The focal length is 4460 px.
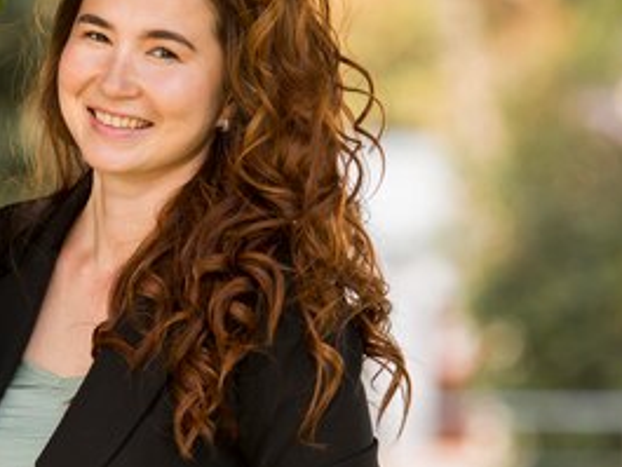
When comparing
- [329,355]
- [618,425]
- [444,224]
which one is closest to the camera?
[329,355]

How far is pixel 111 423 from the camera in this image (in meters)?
5.98

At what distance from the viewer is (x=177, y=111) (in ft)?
20.6

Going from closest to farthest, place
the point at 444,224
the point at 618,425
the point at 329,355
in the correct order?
the point at 329,355 < the point at 618,425 < the point at 444,224

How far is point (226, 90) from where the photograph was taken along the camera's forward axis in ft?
21.0

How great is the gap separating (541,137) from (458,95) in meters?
22.5

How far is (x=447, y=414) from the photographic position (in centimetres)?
5096

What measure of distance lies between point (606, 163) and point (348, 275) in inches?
1358

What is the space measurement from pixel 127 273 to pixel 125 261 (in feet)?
0.58

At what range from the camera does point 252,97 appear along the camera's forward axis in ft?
20.8

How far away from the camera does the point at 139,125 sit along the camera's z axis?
631 cm

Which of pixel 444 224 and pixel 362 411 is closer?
pixel 362 411

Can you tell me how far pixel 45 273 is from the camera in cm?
650

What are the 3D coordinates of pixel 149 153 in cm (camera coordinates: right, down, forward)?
(-23, -11, 630)

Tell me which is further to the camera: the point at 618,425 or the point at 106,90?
the point at 618,425

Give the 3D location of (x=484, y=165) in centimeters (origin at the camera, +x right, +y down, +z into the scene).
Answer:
(165, -65, 4246)

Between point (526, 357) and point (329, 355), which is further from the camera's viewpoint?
point (526, 357)

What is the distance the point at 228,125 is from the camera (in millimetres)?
6447

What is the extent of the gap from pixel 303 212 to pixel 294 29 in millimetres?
309

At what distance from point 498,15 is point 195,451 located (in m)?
61.7

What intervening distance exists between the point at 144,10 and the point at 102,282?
41cm

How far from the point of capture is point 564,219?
1586 inches

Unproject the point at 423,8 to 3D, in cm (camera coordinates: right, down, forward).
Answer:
(175, -351, 6977)
